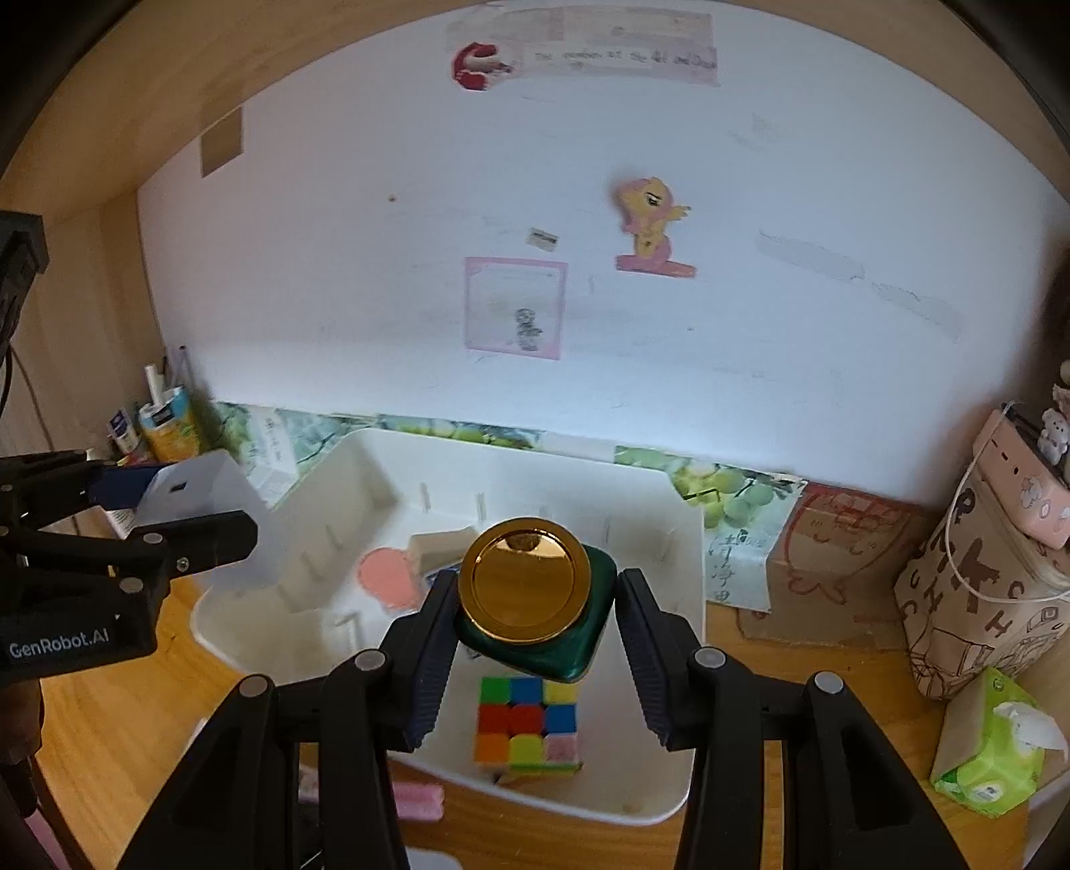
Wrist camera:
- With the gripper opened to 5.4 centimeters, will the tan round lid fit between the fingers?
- yes
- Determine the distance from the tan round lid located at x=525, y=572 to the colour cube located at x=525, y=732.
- The Euclidean distance from the tan round lid located at x=525, y=572 to the colour cube located at x=525, y=732 measures 15.0 centimeters.
